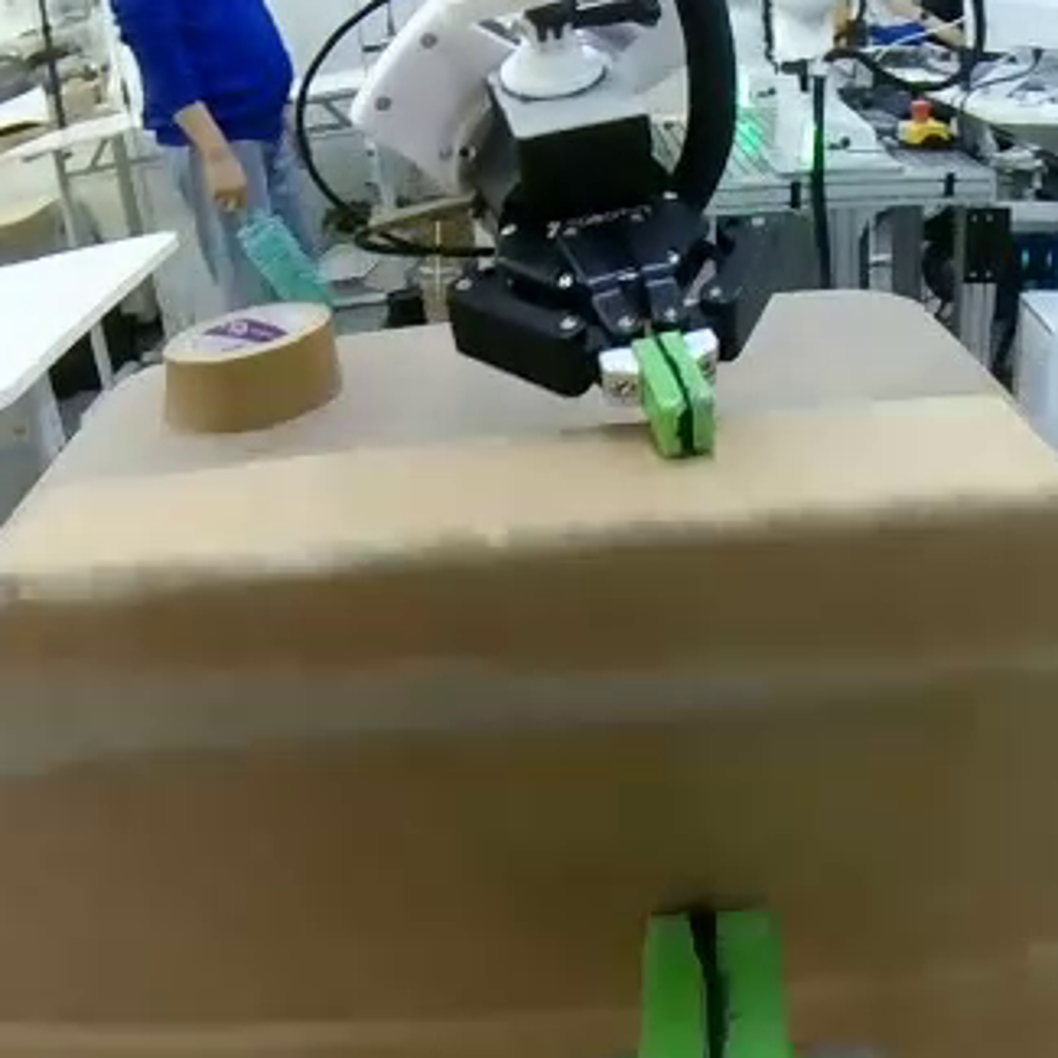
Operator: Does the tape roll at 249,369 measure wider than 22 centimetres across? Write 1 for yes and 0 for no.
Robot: 0
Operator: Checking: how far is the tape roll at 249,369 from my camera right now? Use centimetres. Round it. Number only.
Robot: 69
